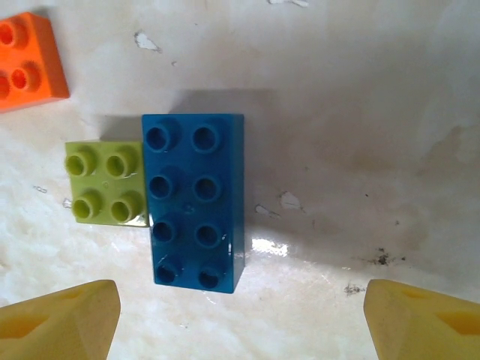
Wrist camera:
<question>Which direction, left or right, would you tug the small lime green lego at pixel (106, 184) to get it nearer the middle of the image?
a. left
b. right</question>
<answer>b</answer>
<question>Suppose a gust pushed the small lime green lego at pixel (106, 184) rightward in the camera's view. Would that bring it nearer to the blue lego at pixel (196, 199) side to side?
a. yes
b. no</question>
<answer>a</answer>
